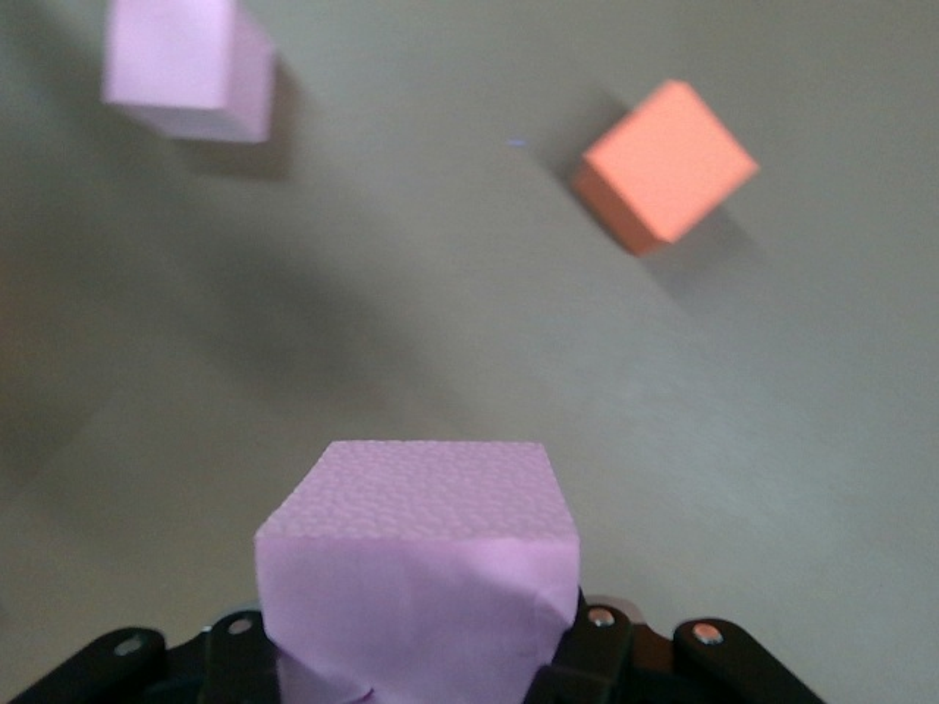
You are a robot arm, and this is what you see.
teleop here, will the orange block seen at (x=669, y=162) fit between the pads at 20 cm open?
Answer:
Yes.
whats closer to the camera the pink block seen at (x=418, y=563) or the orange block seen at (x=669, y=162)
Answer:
pink block
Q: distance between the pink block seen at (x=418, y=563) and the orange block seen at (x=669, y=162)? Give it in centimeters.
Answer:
25.6
